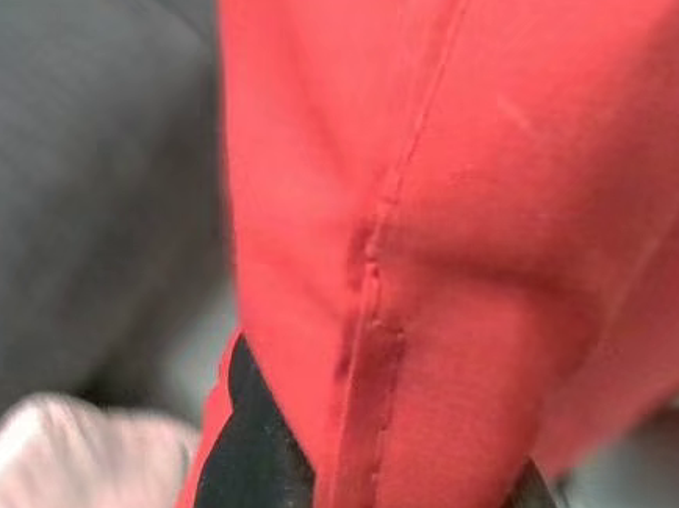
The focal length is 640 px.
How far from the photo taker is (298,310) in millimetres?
64

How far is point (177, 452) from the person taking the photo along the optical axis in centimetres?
61.4

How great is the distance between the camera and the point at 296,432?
64 mm

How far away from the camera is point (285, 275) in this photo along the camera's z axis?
0.07 metres

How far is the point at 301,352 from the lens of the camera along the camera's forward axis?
0.205 feet

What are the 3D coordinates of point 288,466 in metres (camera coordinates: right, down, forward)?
(-0.005, 0.021, 0.061)

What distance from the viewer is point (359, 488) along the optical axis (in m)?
0.06

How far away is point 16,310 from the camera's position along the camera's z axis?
1.566ft

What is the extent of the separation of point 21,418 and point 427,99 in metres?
0.54

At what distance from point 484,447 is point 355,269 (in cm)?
2.0

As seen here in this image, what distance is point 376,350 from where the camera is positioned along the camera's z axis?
0.187ft

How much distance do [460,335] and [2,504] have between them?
557 mm

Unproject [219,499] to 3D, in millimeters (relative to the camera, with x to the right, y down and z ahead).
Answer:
(-12, 24, 60)

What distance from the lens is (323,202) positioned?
63mm

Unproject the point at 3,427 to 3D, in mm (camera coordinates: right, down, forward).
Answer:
(-273, 142, 497)

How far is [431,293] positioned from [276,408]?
2.3 cm

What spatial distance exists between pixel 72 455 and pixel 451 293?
1.756ft
